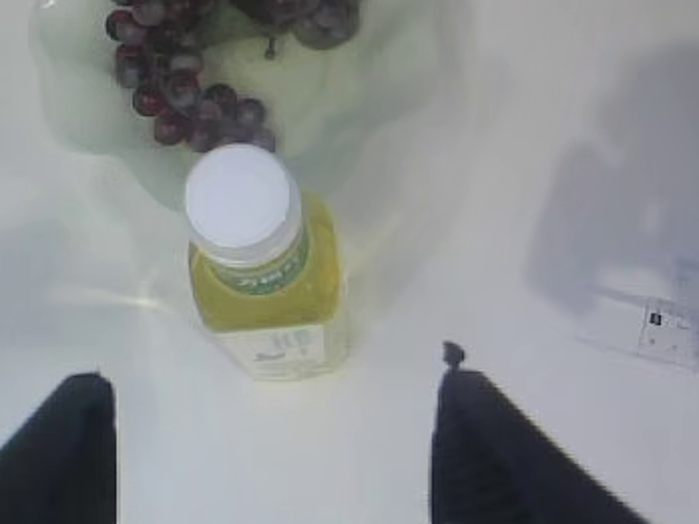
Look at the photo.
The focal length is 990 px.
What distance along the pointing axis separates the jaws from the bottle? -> 204 mm
